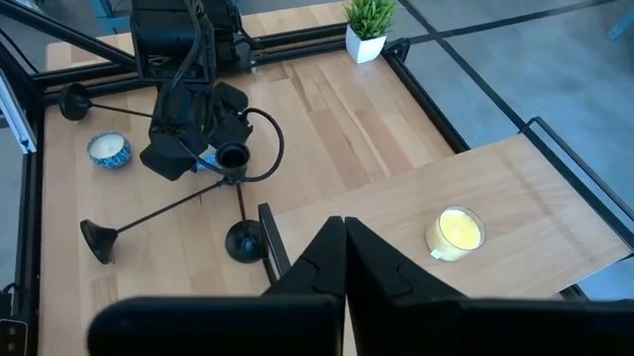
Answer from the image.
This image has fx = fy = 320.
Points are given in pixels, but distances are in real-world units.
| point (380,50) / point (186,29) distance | 0.528 m |
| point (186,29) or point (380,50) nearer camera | point (186,29) |
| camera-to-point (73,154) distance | 0.556 m |
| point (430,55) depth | 2.149 m |
